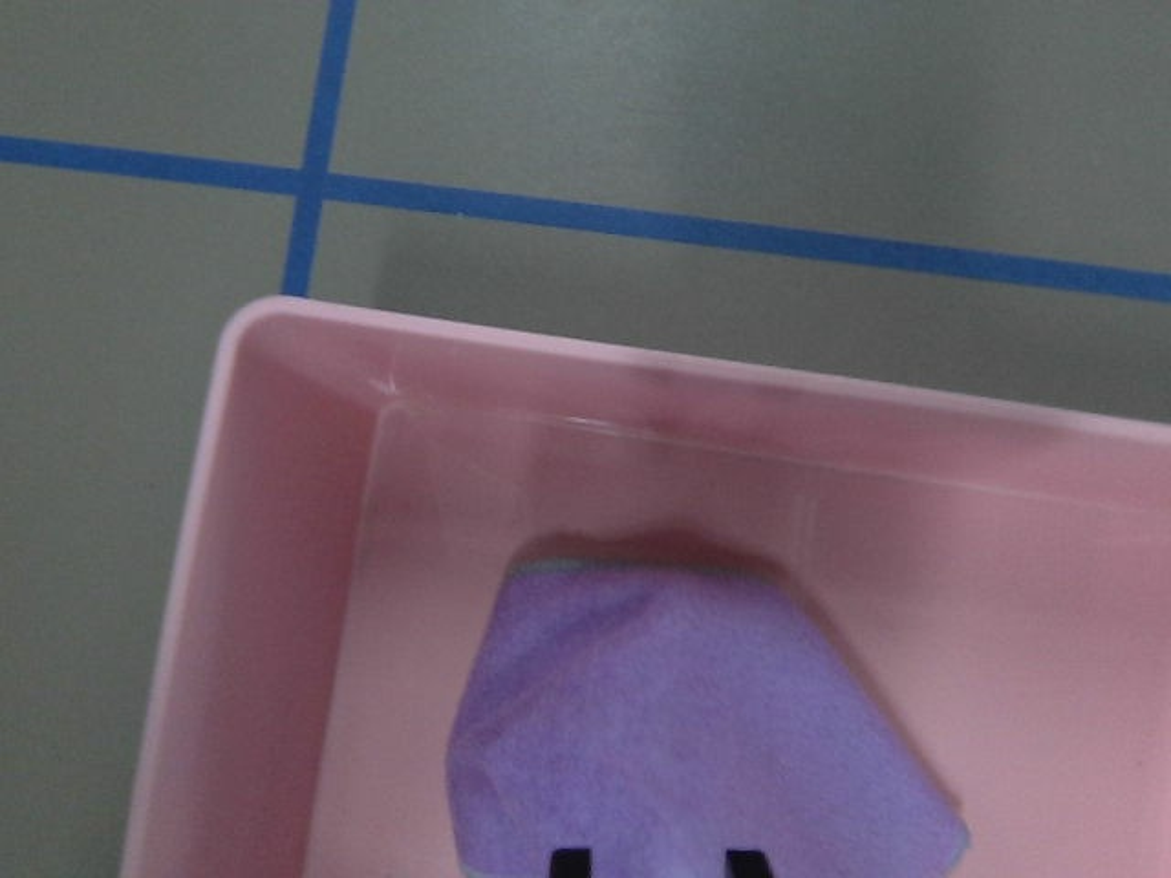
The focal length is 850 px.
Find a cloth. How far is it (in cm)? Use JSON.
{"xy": [661, 717], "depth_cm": 24.7}
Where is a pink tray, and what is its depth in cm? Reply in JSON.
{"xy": [977, 544], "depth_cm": 29.3}
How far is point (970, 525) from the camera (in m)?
0.29
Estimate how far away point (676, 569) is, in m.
0.29
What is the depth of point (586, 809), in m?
0.23
